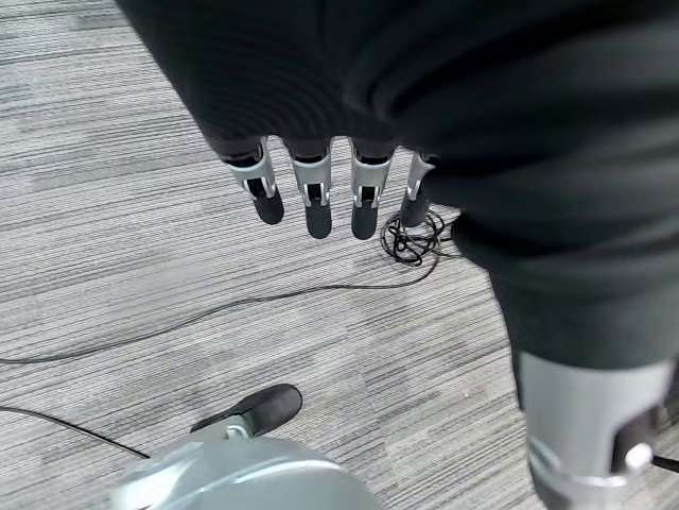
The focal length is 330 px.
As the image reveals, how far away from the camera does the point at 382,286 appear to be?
26.01 inches

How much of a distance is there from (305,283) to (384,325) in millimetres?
176

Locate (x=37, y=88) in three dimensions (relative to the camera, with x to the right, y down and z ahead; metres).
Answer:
(-0.547, -0.334, 0.583)

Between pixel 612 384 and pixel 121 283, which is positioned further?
pixel 121 283

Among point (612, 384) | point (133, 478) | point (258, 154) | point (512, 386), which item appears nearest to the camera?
point (612, 384)

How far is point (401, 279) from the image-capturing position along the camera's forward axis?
67.4 centimetres

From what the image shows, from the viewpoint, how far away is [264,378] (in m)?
0.581

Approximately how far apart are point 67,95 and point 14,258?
11.89 inches

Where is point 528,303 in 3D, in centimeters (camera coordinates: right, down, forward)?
(3.8, 0.6, 6.8)

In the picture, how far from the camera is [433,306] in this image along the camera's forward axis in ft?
2.229

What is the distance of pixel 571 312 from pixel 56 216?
73.3 cm

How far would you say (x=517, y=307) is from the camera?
0.072m

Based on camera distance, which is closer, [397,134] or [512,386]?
[397,134]

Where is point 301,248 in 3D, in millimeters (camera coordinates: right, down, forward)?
(-84, -53, 636)

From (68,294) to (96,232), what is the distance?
111mm

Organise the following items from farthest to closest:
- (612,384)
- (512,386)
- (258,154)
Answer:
1. (512,386)
2. (258,154)
3. (612,384)

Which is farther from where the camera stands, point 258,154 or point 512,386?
point 512,386

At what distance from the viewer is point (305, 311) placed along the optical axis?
617 mm

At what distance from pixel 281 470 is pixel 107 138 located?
25.96 inches

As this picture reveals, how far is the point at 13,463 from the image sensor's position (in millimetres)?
480

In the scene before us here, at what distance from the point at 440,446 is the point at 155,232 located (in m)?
0.654

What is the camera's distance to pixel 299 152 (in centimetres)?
10.8

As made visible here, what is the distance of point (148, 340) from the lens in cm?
55.2
